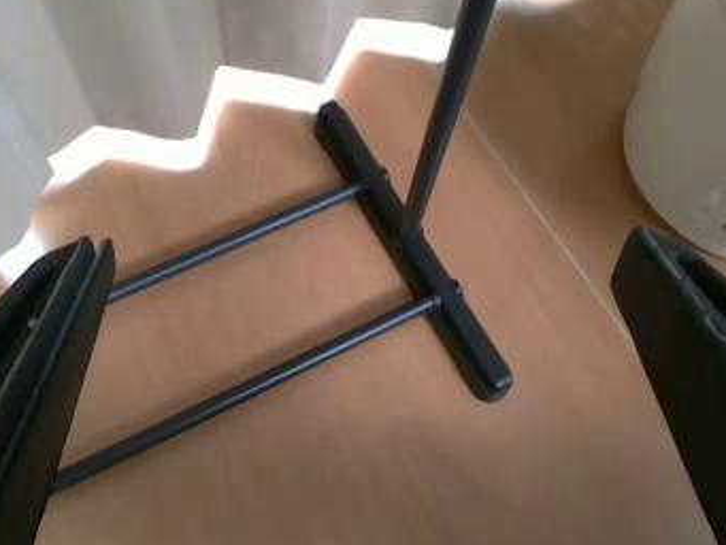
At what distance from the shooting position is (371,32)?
0.94 m

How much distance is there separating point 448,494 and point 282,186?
1.325 ft

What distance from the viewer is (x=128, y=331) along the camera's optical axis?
74.5 centimetres

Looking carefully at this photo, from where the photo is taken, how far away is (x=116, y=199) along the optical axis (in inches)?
32.06

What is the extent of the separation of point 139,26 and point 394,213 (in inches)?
13.10

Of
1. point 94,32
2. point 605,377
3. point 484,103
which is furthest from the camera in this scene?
point 484,103

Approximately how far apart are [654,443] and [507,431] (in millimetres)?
155

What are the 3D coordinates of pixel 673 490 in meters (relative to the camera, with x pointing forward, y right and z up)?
(0.731, 0.318, -0.225)

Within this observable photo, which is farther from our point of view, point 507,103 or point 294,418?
point 507,103

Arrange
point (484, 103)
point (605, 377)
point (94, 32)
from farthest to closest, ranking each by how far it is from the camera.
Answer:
1. point (484, 103)
2. point (605, 377)
3. point (94, 32)

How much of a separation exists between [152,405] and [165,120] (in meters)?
0.32

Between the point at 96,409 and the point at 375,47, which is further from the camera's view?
the point at 375,47

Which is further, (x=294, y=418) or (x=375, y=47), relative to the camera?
(x=375, y=47)

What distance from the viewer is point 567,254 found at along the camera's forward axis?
0.84m

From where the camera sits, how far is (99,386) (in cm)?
71.5

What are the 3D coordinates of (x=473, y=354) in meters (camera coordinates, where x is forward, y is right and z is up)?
(0.742, 0.115, -0.087)

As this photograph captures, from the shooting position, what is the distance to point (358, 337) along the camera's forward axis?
0.75 metres

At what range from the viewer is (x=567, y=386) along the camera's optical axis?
0.77m

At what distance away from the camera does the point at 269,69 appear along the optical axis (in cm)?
86.0

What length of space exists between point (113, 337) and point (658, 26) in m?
0.85

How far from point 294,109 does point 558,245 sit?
36.9 cm

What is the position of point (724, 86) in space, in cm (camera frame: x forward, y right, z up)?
(68.1, 33.9, 17.5)

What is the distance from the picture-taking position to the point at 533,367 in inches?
30.53
